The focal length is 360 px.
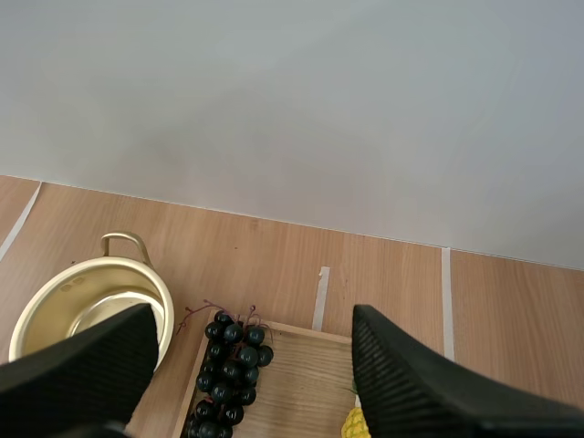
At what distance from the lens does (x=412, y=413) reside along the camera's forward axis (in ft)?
0.227

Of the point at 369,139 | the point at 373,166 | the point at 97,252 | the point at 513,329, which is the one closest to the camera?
the point at 369,139

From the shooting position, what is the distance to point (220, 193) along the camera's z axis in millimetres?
485

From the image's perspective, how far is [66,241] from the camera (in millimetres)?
506

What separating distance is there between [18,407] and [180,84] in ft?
1.012

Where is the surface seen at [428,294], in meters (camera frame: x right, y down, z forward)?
(0.177, 0.095, 0.466)

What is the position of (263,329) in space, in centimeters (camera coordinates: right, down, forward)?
(-3.5, 12.3, 40.4)

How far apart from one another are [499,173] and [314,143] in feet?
0.606

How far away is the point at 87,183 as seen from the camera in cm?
53.7

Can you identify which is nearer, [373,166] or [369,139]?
[369,139]

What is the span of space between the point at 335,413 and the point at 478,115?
13.18 inches

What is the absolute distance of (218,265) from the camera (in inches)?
19.19

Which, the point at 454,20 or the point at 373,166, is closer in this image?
the point at 454,20

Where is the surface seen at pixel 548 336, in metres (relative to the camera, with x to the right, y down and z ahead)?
(0.319, 0.142, 0.438)

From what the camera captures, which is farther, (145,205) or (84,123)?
(145,205)

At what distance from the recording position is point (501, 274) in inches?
18.86

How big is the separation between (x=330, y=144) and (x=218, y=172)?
0.157m

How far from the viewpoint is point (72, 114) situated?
1.286ft

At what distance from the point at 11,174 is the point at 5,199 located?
0.150 ft

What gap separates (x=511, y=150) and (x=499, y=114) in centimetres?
4.9

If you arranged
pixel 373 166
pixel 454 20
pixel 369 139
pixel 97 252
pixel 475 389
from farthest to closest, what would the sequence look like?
1. pixel 97 252
2. pixel 373 166
3. pixel 369 139
4. pixel 454 20
5. pixel 475 389

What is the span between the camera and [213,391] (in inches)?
13.76

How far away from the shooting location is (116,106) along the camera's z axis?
366mm
